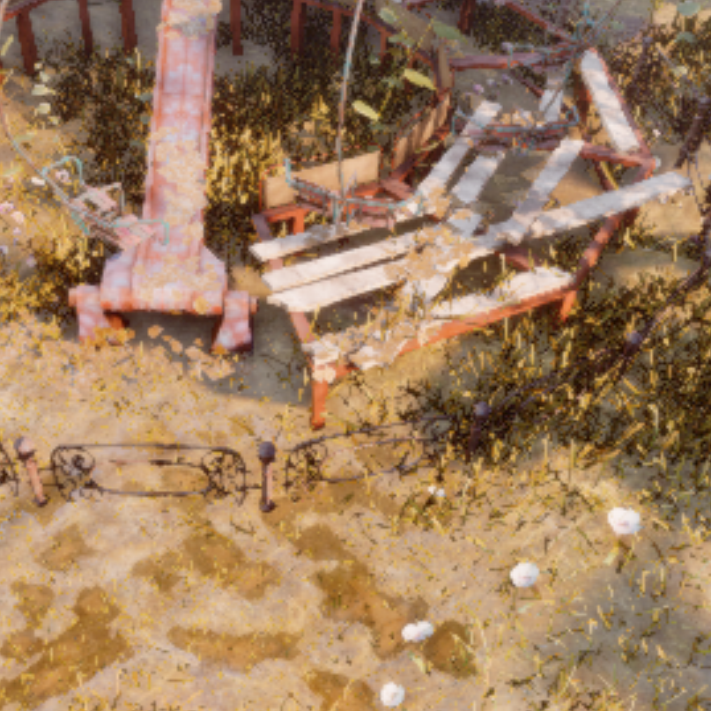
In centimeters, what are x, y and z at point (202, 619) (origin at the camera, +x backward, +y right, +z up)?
(-642, -123, -211)

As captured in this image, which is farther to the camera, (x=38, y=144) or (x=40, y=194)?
(x=38, y=144)

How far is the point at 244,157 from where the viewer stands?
37.0ft

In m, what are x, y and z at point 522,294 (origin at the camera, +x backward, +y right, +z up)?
(-9.01, 1.69, 0.54)

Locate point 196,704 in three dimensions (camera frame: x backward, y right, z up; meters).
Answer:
(-5.99, -1.21, -2.64)

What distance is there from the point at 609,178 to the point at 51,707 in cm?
1042

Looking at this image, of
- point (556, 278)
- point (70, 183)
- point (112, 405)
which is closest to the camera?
point (112, 405)

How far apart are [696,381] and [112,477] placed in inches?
221

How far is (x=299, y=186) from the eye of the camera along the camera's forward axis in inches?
336

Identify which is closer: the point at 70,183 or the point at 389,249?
the point at 389,249

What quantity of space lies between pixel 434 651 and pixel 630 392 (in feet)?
12.4

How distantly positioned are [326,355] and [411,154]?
395 cm

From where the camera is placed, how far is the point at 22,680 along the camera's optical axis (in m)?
5.86

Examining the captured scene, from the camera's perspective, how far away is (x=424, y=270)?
358 inches

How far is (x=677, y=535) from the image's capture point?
23.9 ft

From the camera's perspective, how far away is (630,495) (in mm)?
7447

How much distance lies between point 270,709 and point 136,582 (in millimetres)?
1594

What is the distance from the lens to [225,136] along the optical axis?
11.7m

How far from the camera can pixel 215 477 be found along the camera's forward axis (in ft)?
25.4

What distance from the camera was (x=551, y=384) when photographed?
29.6 ft

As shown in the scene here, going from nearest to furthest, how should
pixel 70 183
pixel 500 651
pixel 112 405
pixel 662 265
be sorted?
pixel 500 651 → pixel 112 405 → pixel 662 265 → pixel 70 183

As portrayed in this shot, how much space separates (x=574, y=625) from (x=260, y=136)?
8465 millimetres

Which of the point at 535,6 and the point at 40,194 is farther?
the point at 535,6
